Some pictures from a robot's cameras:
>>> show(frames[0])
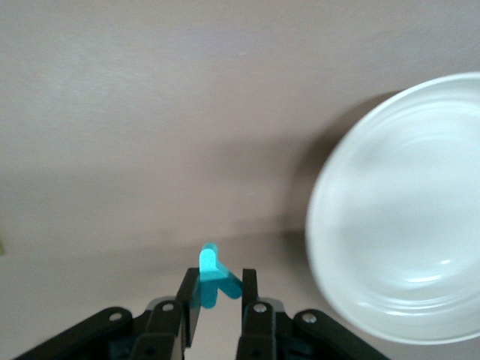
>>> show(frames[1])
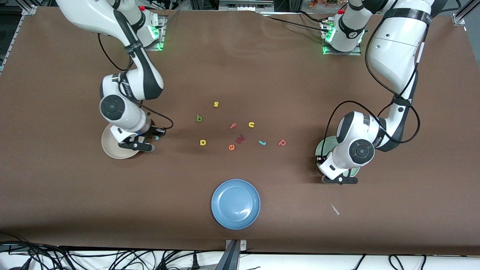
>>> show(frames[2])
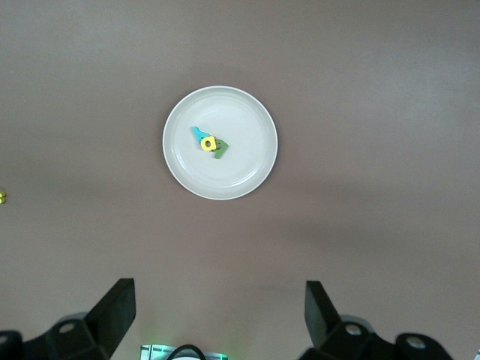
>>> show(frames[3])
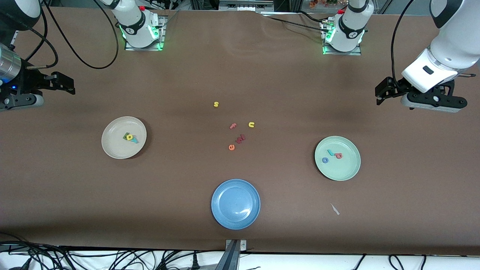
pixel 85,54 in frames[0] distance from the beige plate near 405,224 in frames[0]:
261 millimeters
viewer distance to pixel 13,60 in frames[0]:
193 millimeters
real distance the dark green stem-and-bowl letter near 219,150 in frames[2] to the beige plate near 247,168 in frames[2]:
60 millimeters
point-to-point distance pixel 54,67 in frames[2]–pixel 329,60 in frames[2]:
464 millimeters
